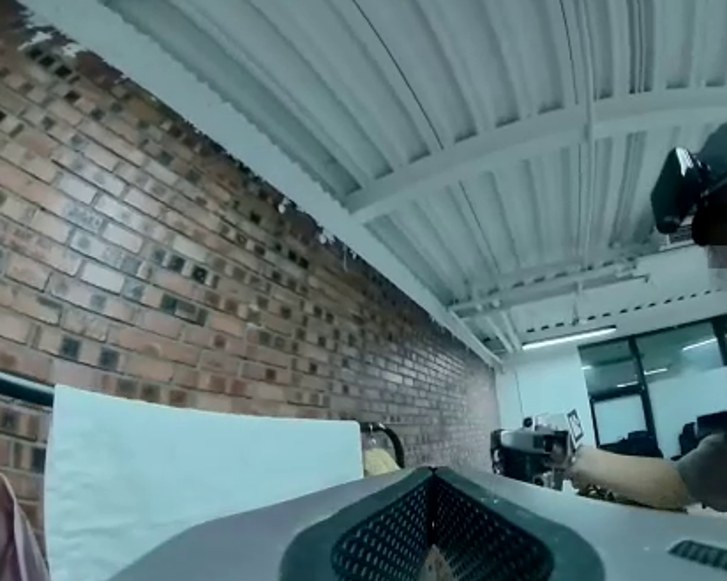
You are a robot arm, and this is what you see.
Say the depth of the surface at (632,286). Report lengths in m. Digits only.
2.35
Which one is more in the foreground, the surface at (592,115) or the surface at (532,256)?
surface at (592,115)
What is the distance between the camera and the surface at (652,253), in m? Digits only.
1.44
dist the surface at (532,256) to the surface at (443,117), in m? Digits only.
1.52
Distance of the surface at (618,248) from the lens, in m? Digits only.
1.75
